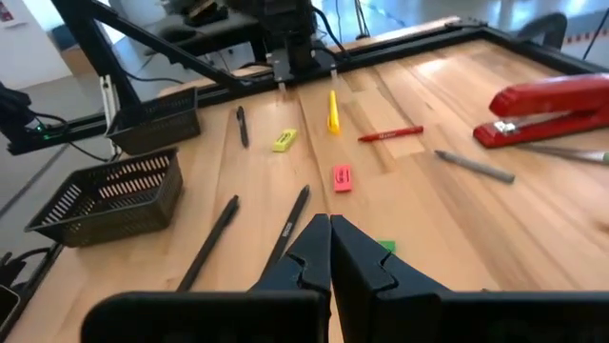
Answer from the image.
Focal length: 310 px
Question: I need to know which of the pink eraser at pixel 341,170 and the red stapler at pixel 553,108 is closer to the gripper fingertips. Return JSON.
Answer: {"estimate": "pink eraser"}

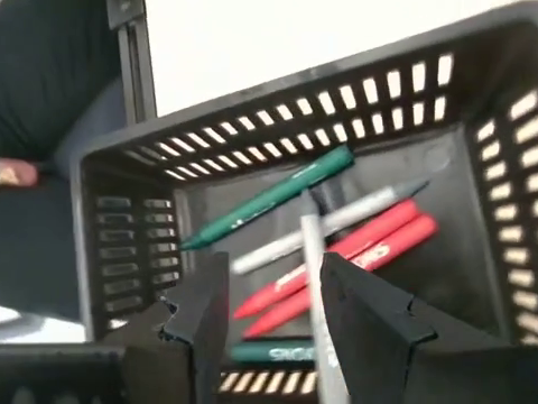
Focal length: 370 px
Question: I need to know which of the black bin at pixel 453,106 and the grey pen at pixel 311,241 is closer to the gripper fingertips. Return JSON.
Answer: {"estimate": "grey pen"}

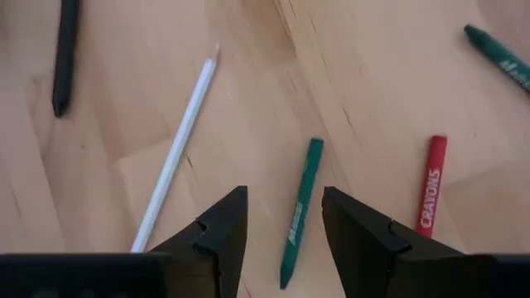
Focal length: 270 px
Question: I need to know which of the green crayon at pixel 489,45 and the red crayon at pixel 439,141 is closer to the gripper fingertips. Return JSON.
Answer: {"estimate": "red crayon"}

